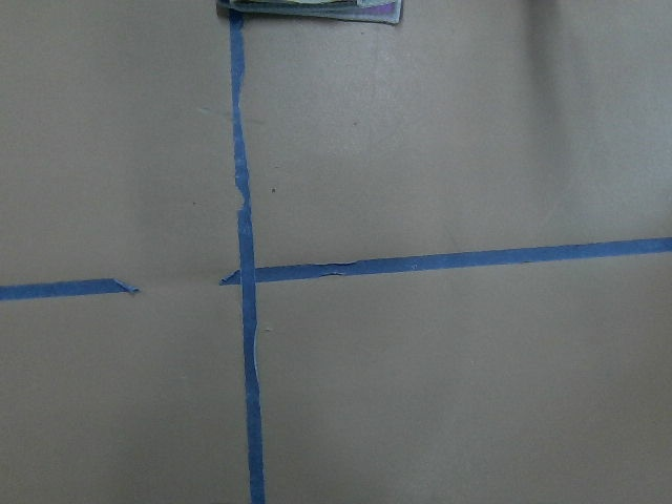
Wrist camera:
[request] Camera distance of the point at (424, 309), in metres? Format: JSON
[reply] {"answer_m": 0.33}
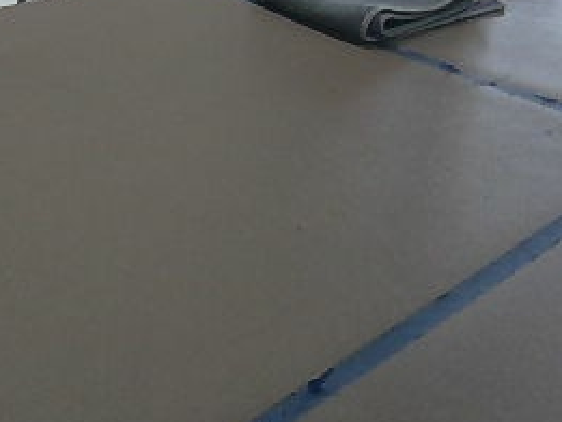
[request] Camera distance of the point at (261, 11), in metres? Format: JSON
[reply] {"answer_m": 0.67}
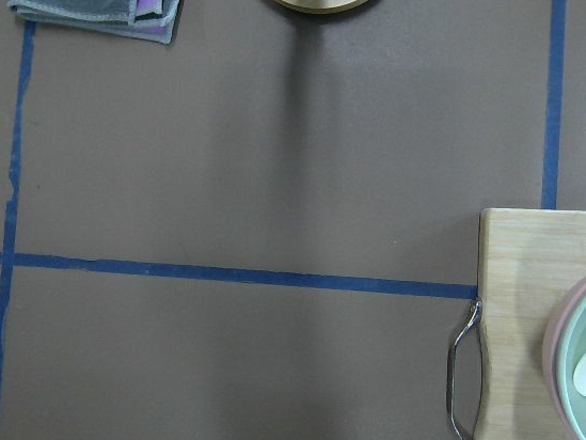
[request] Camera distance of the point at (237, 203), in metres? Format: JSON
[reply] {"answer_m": 0.37}
